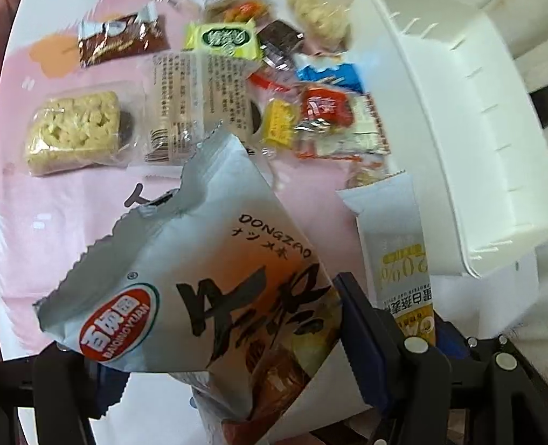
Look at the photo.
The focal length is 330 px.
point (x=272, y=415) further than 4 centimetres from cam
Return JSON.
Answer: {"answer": true}
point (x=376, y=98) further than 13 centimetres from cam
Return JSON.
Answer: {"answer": true}
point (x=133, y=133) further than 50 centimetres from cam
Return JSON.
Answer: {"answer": false}
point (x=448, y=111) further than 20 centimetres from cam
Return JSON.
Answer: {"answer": true}
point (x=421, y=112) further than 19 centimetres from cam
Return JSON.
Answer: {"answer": true}
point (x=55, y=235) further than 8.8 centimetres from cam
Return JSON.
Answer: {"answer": true}
